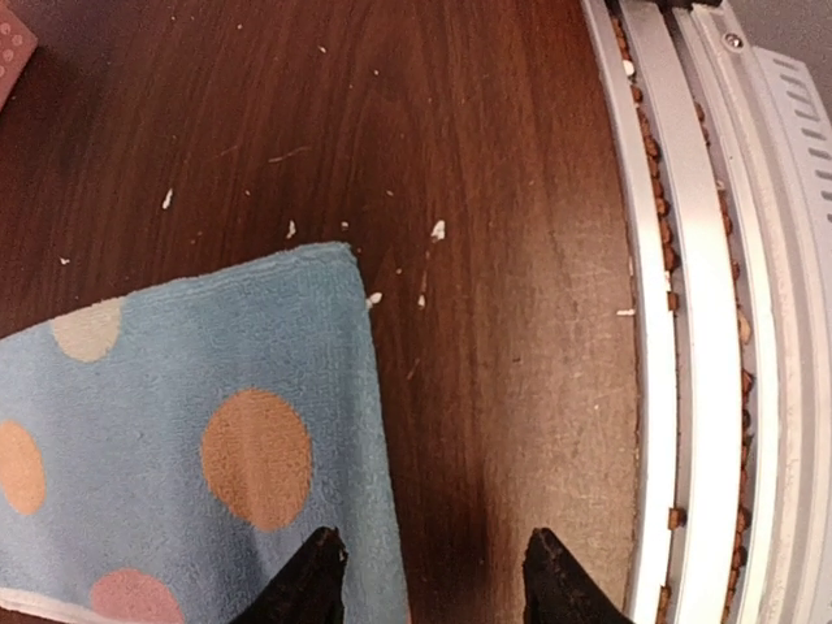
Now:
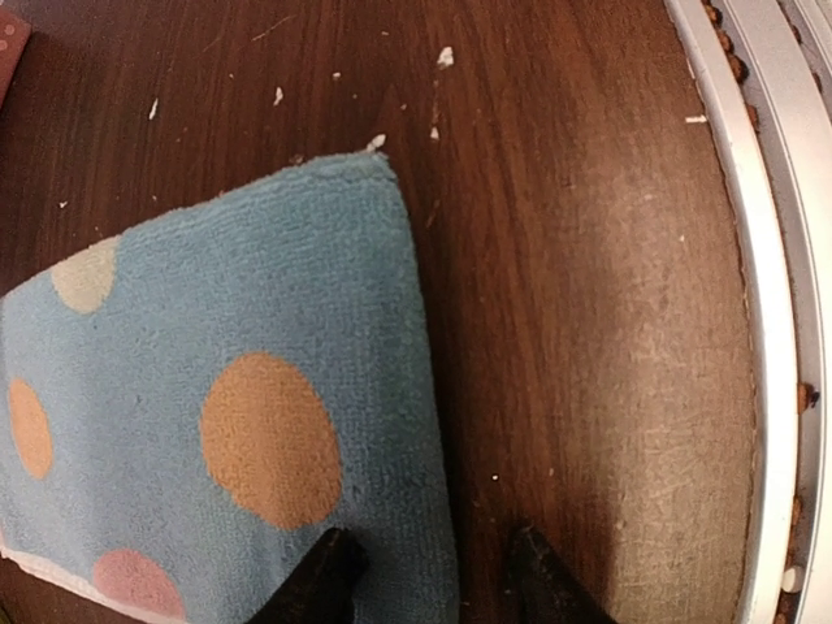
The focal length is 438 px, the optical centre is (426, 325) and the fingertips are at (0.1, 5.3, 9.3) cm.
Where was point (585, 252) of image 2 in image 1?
[522, 413]
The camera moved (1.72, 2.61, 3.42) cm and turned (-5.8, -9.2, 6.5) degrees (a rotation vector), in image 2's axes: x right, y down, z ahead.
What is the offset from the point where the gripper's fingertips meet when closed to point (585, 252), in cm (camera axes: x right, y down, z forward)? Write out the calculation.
Same point in image 1: (522, 413)
Lens distortion: small
Corrected for the turn = (522, 413) rotated by (5.8, 9.2, -6.5) degrees = (604, 355)
Shift in y = 355 - 252 = 103 px
Pixels from centre = 355 - 325 = 30 px
Depth = (focal length * move down - pixels from centre * move ahead) / shift = (438 * 2.61 - 30 * 3.42) / 103 = (1143.18 - 102.6) / 103 = 1040.58 / 103 = 10.1 cm
Right of the camera ~ 3.9 cm
Down from the camera ~ -1.8 cm
Offset = (right, down, depth) - fingertips = (3.9, -1.8, 10.1) - (0.1, 5.3, 9.3) = (3.8, -7.1, 0.8) cm
Between the fingers? no
